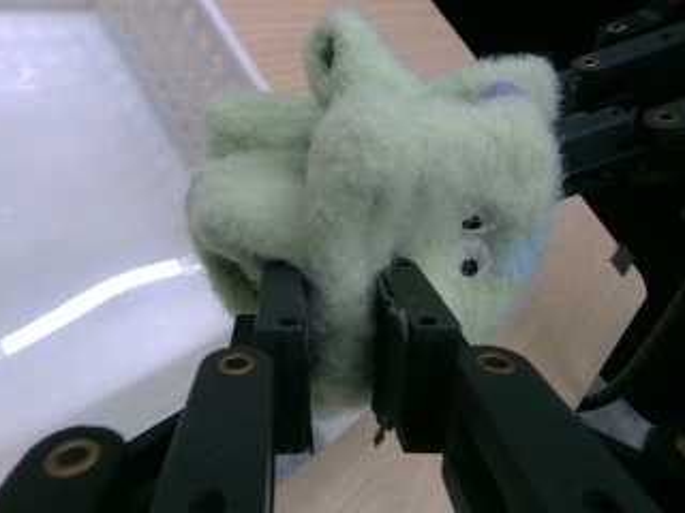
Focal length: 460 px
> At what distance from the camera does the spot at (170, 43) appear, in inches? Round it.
About 9 inches.
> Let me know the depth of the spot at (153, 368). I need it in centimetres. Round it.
About 20 centimetres.
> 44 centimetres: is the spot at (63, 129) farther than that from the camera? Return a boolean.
false
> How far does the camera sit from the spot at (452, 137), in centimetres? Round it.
It's about 8 centimetres away.
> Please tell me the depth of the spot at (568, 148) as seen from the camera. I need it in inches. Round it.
5 inches.
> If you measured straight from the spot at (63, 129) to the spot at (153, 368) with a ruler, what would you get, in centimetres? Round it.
Somewhere around 13 centimetres.
